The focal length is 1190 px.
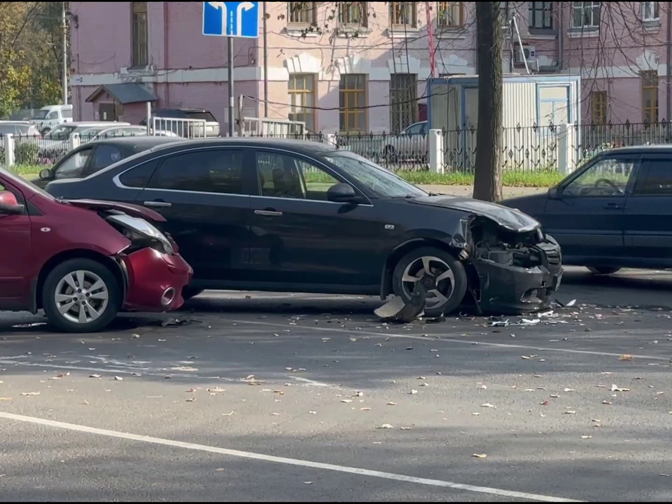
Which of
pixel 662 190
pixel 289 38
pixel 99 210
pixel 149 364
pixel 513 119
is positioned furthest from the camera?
pixel 289 38

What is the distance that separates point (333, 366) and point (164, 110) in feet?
101

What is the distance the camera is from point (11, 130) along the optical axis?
44.7 m

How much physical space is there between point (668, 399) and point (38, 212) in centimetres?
550

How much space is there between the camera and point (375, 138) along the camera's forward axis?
2989 centimetres

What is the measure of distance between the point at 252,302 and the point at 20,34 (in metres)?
56.7

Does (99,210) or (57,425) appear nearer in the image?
(57,425)

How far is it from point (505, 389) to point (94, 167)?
11.0 metres

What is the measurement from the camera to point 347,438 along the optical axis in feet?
22.4

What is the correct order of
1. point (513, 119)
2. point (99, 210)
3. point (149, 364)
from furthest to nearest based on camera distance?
1. point (513, 119)
2. point (99, 210)
3. point (149, 364)

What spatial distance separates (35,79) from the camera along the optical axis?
73.4 m

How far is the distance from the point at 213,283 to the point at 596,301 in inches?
163

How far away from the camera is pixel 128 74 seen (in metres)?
43.6

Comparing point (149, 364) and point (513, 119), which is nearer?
point (149, 364)

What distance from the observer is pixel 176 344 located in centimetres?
996

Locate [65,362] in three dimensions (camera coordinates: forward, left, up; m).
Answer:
(9.10, 2.08, -0.85)

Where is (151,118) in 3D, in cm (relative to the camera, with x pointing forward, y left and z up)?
(2919, 452, 328)

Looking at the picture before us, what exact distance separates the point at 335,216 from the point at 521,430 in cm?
459

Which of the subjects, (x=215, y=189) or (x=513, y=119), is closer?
(x=215, y=189)

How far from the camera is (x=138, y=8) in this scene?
4368cm

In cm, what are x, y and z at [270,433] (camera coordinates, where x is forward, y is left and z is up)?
(695, 38, -106)

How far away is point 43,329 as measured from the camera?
10742 mm

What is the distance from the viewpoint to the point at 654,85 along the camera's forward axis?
40185 millimetres
